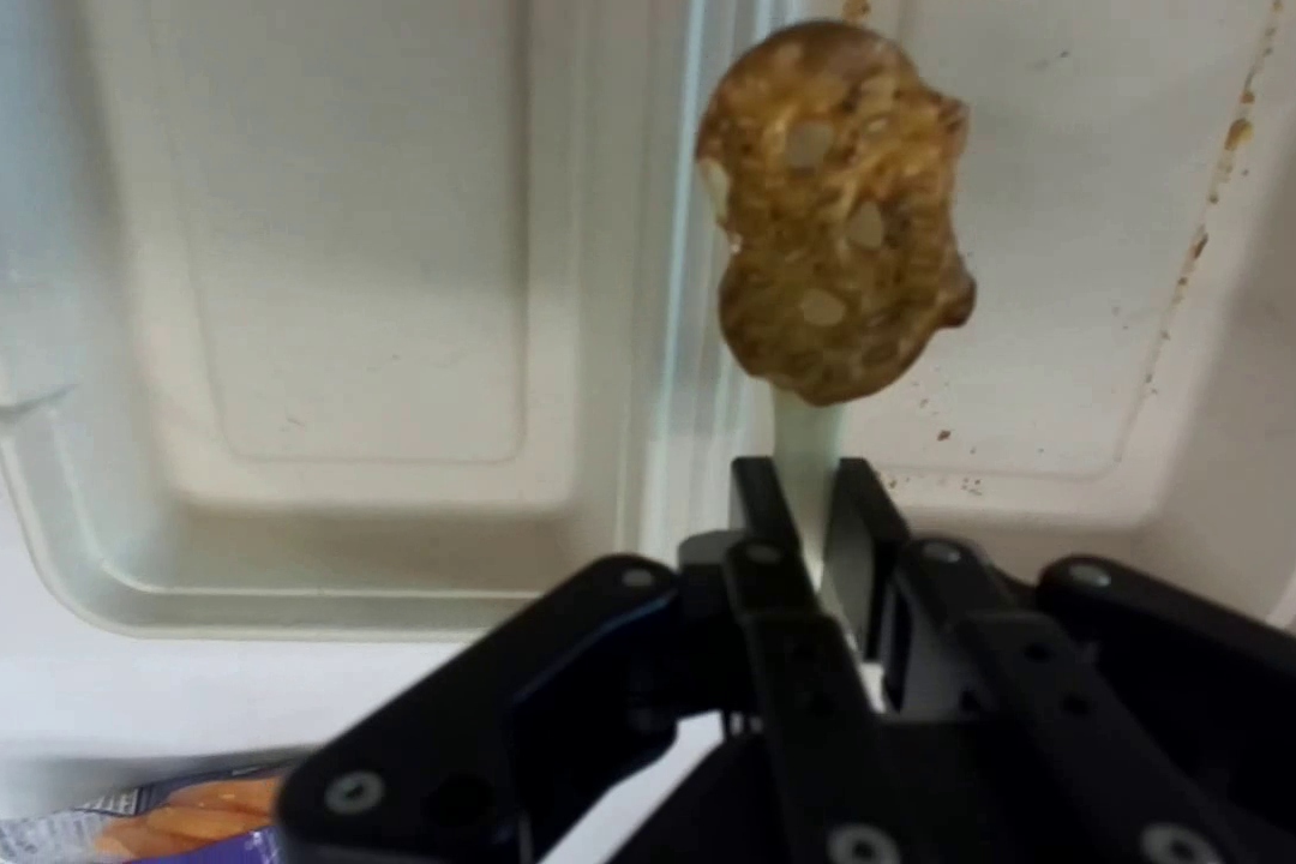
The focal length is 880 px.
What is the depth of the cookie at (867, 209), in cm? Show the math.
Actual size ~ 3.7 cm
Edge pixels: (717, 217), (953, 206)
Size in the image = sqrt((953 - 717)**2 + (217 - 206)**2) = 236 px
Depth = focal length * actual size / size in the image = 880 * 3.7 / 236 = 13.8 cm
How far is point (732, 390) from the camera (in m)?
0.194
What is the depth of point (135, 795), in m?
0.271
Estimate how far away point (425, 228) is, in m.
0.202
